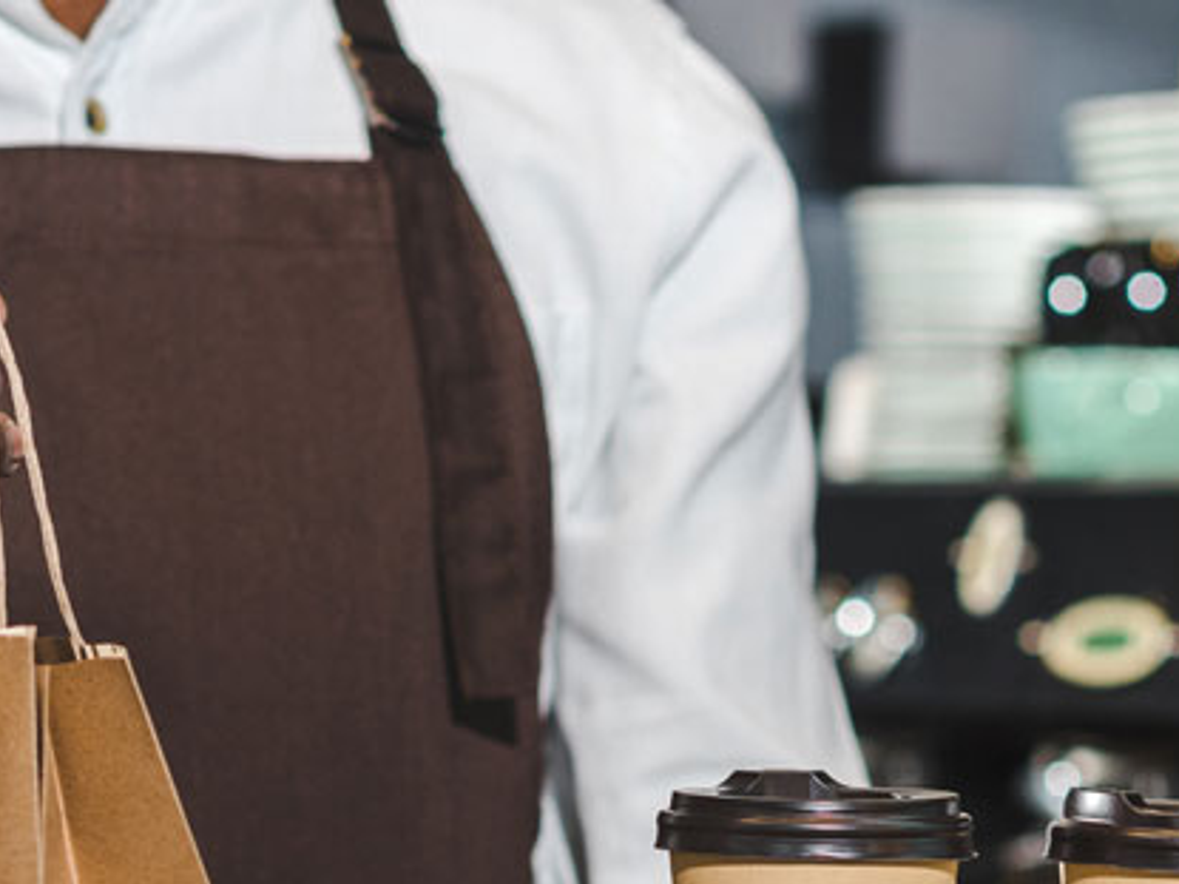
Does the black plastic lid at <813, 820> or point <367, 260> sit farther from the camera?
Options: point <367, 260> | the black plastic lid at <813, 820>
point <367, 260>

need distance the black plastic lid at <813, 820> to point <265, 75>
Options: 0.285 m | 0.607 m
0.607 m

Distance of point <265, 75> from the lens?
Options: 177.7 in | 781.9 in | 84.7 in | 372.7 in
84.7 in

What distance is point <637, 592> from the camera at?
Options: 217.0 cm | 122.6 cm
217.0 cm

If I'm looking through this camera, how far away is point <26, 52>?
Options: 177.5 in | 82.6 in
82.6 in

